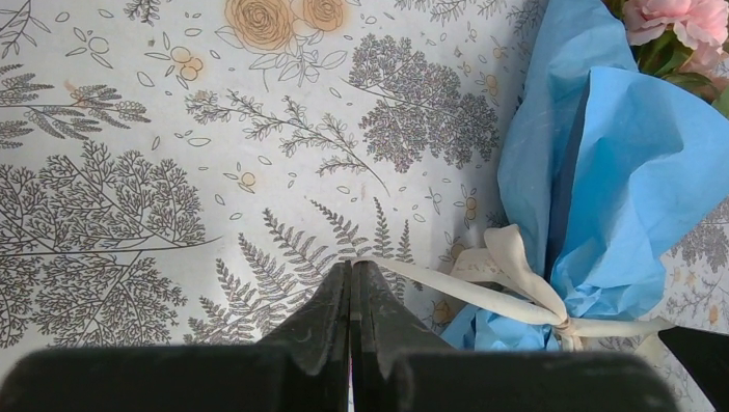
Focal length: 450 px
[request] For the point at column 399, row 246 and the point at column 168, row 321, which is farther from the camera?
[reply] point at column 399, row 246
[request] How far into the scene is the point at column 490, row 207, counting from the camera, in mm? No need to be exact. Leave out the unit.
[reply] 334
[request] the point at column 172, row 258 further than 470 mm from cam
[reply] No
